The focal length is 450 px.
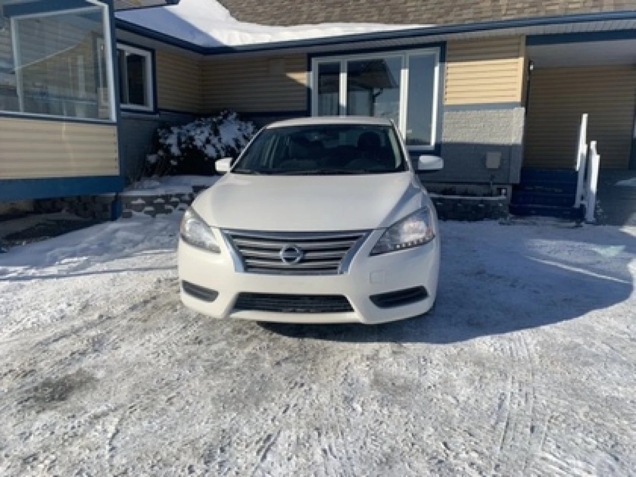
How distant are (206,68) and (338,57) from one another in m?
3.53

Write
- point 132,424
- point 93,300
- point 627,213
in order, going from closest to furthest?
1. point 132,424
2. point 93,300
3. point 627,213

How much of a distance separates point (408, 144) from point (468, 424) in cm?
806

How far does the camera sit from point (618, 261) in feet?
17.5

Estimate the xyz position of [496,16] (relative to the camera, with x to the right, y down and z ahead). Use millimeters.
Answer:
(3278, -4092, 8352)

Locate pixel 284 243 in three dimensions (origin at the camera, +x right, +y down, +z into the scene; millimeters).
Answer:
(-208, 30, 2863)

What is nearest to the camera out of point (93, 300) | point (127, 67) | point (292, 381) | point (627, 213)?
point (292, 381)

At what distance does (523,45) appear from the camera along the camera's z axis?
8.55 m

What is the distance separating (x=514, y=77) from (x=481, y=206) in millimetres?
2682

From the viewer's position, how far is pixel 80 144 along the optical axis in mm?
6773

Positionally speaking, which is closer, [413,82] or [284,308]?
[284,308]

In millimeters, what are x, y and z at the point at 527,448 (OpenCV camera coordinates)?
(982, 984, 2127)

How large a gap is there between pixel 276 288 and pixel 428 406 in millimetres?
1126

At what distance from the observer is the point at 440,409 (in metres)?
2.46

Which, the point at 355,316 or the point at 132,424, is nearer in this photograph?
the point at 132,424

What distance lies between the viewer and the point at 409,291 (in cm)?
301

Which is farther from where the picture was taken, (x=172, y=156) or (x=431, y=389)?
(x=172, y=156)

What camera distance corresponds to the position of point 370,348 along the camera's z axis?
125 inches

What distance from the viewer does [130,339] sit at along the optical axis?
336 centimetres

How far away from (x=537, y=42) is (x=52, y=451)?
9730 millimetres

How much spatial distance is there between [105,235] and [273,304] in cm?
443

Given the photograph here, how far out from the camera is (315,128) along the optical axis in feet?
15.6

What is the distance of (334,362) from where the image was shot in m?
2.97
